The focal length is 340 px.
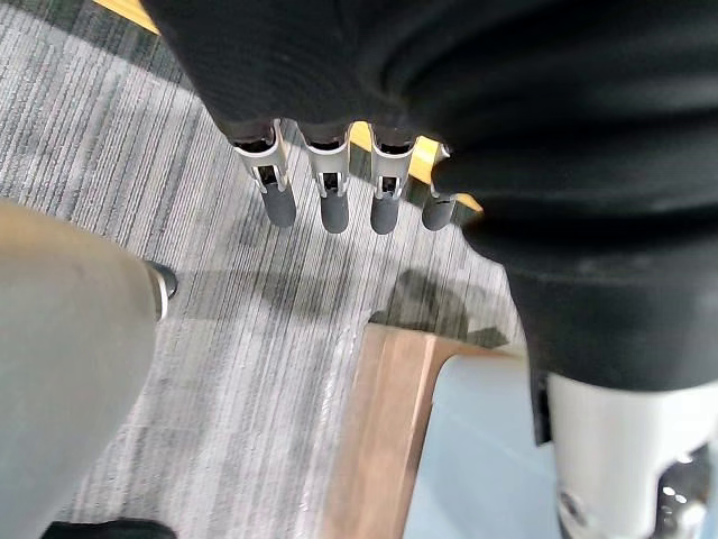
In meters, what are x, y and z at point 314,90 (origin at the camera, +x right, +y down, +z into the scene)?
(-0.011, -0.039, 0.069)

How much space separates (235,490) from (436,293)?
1.545 feet

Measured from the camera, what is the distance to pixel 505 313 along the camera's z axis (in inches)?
30.57

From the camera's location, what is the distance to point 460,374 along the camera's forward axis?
1.456 feet

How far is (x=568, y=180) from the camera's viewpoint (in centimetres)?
4.6

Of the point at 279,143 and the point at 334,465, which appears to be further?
the point at 334,465

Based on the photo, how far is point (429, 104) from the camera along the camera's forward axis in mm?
58

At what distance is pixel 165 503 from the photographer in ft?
1.523

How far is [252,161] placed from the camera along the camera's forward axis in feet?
0.402

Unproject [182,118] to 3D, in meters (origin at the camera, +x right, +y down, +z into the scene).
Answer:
(-0.259, -0.223, 0.470)

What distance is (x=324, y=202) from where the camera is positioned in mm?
170

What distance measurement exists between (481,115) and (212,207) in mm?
502

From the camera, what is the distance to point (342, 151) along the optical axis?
0.135 m

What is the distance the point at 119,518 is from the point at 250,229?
42.1cm

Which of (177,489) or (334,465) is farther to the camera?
(334,465)

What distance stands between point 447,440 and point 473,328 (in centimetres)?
33.8

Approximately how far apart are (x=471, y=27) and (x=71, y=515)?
62.9 centimetres

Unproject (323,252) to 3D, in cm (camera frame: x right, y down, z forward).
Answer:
(-7.7, -4.7, 56.3)

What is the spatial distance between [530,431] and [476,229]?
0.347m

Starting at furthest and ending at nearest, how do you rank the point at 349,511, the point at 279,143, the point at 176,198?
the point at 349,511 > the point at 176,198 > the point at 279,143

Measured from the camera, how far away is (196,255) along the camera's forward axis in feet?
1.562

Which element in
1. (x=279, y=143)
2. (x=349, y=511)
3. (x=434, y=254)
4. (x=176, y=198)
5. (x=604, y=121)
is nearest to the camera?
(x=604, y=121)
